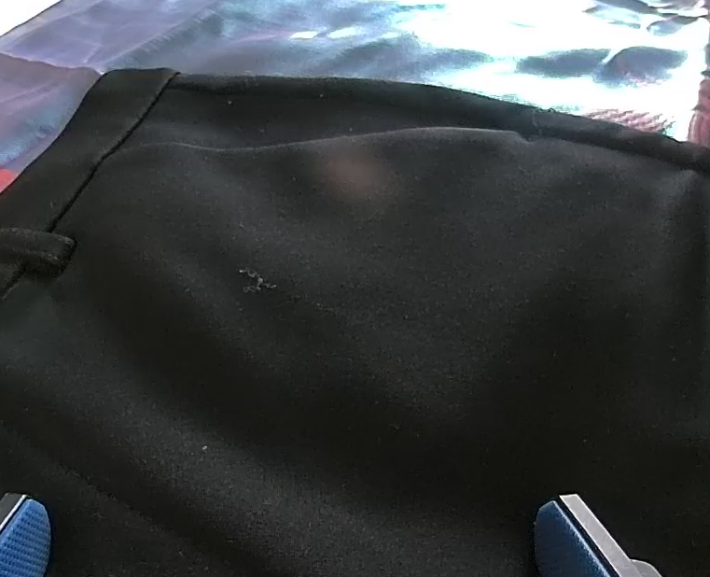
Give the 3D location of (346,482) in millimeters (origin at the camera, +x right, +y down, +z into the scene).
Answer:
(-1, 36, 102)

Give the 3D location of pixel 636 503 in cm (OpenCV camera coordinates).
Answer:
(5.6, 4.0, 9.7)

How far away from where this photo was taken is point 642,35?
25.6 cm

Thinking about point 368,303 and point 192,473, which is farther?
point 368,303

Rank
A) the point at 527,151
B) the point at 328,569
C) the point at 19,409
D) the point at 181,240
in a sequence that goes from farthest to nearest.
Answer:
the point at 527,151 > the point at 181,240 > the point at 19,409 > the point at 328,569

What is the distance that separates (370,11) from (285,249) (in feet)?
0.63

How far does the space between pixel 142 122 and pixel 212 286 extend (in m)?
0.10

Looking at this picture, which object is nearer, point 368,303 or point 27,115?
point 368,303

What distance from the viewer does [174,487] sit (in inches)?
3.82

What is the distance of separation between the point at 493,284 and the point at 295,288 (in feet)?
0.15

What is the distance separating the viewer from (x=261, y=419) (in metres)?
0.11

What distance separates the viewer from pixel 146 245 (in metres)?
0.14

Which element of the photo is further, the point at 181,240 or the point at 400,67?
the point at 400,67

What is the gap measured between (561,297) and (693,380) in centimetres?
3.7

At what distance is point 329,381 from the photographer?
11.4cm

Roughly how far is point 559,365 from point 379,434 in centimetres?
4.2

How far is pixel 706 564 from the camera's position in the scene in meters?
0.09

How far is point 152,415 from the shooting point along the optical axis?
10.9 cm

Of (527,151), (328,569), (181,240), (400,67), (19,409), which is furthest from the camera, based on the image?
(400,67)

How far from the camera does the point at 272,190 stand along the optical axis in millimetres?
160

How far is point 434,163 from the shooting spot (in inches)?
6.62

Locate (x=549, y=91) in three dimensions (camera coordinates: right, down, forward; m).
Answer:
(0.079, -0.079, 0.212)
